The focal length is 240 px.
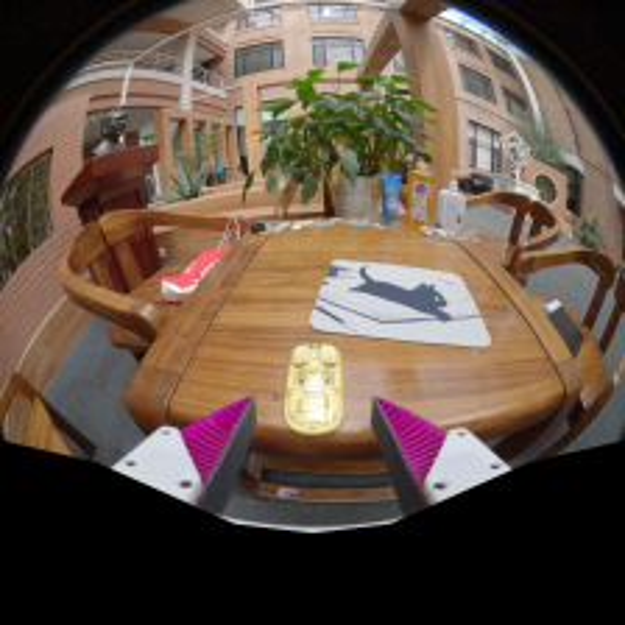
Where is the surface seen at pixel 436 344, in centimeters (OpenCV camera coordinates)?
(15.6, 4.1, 27.8)

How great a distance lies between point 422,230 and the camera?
0.621 m

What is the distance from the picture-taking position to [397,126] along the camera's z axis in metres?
0.801

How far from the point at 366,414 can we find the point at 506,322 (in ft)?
0.930

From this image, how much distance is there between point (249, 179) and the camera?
3.372 ft

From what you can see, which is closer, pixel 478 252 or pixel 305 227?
pixel 478 252

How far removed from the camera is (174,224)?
86.3 cm

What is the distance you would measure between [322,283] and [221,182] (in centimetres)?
647.5

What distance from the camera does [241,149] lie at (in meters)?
5.906

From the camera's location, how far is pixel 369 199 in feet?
3.292

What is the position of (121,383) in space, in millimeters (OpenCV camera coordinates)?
(-938, 352, 871)

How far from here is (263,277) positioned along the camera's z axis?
434mm

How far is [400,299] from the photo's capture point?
354 mm

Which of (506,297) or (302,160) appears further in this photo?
(302,160)

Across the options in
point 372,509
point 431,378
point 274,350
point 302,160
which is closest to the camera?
point 431,378

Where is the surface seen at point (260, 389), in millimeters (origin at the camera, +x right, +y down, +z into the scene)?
(-54, 80, 241)

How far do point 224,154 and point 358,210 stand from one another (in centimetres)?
648.3

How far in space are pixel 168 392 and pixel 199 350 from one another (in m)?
0.073

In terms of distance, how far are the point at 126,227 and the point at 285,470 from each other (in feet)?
3.560

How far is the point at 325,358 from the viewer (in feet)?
0.833

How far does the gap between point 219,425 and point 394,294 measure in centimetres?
32.3

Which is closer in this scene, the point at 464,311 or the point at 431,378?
the point at 431,378

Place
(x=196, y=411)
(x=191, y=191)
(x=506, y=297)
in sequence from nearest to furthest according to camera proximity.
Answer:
(x=196, y=411)
(x=506, y=297)
(x=191, y=191)
